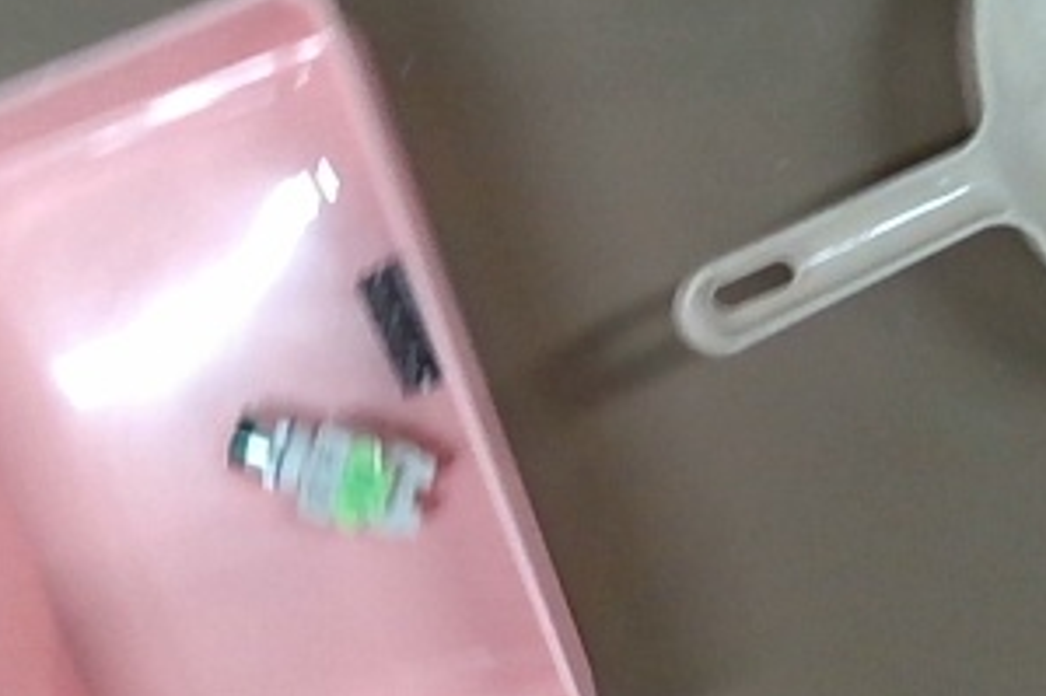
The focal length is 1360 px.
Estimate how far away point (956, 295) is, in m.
0.55
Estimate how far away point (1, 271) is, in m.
0.58
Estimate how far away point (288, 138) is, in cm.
55.6
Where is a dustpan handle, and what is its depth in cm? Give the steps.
Location: (764, 288)
Edges: (681, 328), (988, 174)
Apparent size = √((988 − 681)² + (328 − 174)²) = 343 px
Real size ≈ 12.7 cm
Distance = focal length × real size / apparent size = 1360 × 12.7 / 343 = 50.4 cm
